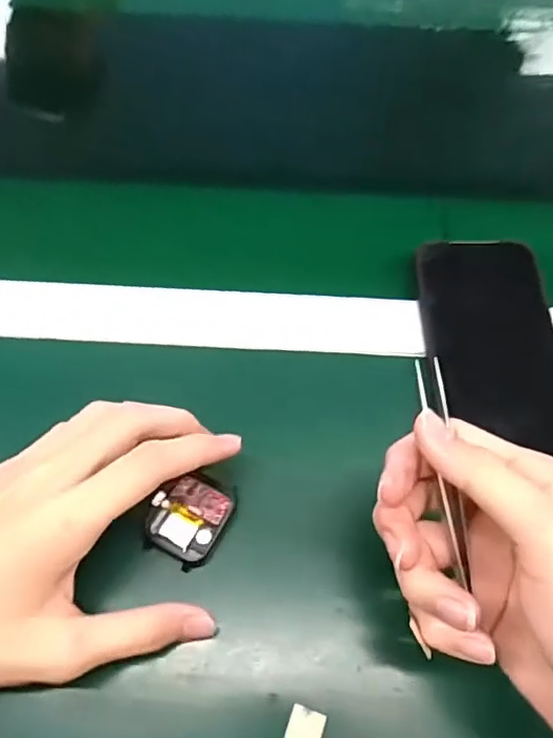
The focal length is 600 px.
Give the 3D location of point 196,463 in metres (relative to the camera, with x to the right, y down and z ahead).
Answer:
(-0.037, 0.044, 0.276)

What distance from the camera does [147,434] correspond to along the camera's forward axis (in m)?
0.283

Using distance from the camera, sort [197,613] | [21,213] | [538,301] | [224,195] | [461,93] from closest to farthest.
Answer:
[197,613], [538,301], [21,213], [224,195], [461,93]

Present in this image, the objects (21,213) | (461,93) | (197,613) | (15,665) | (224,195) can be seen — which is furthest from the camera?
(461,93)

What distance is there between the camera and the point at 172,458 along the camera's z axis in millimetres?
270

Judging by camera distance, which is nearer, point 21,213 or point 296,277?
point 21,213

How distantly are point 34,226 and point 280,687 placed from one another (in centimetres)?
107.6

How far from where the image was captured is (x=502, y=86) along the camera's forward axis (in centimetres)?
145.4

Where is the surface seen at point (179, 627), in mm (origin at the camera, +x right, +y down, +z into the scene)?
(-44, 119, 269)

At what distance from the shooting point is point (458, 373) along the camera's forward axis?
34.8 centimetres

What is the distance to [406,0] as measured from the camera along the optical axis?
672 millimetres

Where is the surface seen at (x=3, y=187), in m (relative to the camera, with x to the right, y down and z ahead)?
(-0.504, -0.335, 1.106)

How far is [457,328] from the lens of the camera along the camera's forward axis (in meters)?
0.356

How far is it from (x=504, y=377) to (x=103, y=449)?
0.224 meters

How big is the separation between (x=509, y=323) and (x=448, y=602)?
18.9cm

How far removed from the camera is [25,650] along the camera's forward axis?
0.242 metres

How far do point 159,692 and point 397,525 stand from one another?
13.9 cm

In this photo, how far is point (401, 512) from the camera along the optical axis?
0.801ft

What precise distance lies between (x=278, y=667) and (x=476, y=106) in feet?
5.081

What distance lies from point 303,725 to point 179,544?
3.97 inches

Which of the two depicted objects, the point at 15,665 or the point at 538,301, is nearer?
the point at 15,665

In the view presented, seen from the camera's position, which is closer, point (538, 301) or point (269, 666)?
point (269, 666)

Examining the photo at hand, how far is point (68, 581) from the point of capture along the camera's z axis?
0.253 m
